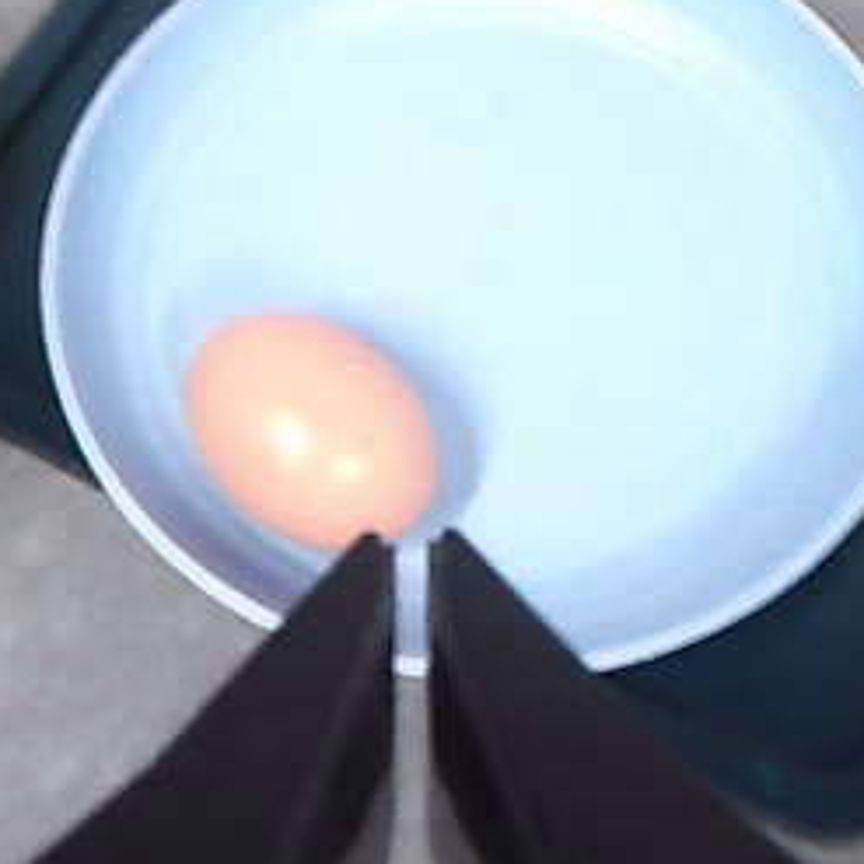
Operator: If the image is split into two equal columns numbered 0 and 1 from the left, which holds the black tray @ (820, 708), column 1 or column 0?
Robot: column 1
Operator: Which direction, left or right, would you tug the black tray @ (820, 708) to get it farther from the middle of the image?
Robot: right
